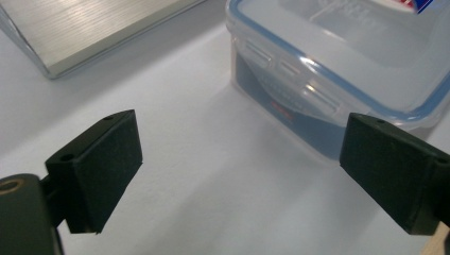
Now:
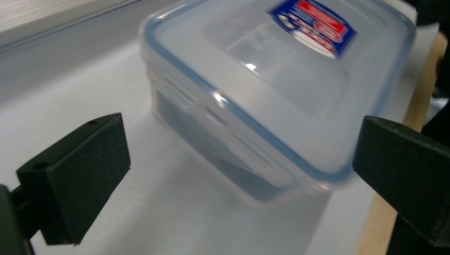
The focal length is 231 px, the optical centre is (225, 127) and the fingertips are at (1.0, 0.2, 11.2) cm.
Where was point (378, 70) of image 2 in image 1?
out of view
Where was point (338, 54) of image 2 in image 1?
[417, 7]
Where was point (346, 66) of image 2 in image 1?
[432, 22]
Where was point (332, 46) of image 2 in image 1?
[411, 0]
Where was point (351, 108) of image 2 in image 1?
[435, 59]
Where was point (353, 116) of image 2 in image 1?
[437, 65]
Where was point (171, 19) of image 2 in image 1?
out of view
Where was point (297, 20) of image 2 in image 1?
out of view
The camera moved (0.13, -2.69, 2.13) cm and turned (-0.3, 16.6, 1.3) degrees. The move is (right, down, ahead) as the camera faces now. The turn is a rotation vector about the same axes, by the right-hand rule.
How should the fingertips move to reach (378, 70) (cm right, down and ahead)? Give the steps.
Same point in image 1: out of view, so can't triangulate
Depth ≈ 14.3 cm
Right of the camera = (x - centre x) × depth / focal length = (378 - 225) × 14.3 / 231 = 9.5 cm
Down from the camera = (y - centre y) × depth / focal length = (70 - 127) × 14.3 / 231 = -3.5 cm
Offset = (right, down, depth) - fingertips = (9.5, -3.5, 14.3) - (1.0, 0.2, 11.2) = (8.5, -3.7, 3.1) cm
If I closed now, would that point be between the fingertips? no
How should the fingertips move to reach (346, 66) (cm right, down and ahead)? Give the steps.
Same point in image 1: (432, 22)
Lens distortion: small
Corrected for the turn = (432, 22) rotated by (0.3, -16.6, -1.3) degrees = (332, 36)
Parallax in y = 36 - 66 = -30 px
Pixels from centre = 36 - 127 = -91 px
Depth = (focal length × move down - pixels from centre × move ahead) / parallax = (231 × (-2.69) - (-91) × 2.13) / (-30) = (-621.39 - (-193.83)) / (-30) = -427.56 / (-30) = 14.3 cm
Right of the camera = (x - centre x) × depth / focal length = (346 - 225) × 14.3 / 231 = 7.5 cm
Down from the camera = (y - centre y) × depth / focal length = (66 - 127) × 14.3 / 231 = -3.8 cm
Offset = (right, down, depth) - fingertips = (7.5, -3.8, 14.3) - (1.0, 0.2, 11.2) = (6.5, -4.0, 3.1) cm
If I closed now, would that point be between the fingertips? no
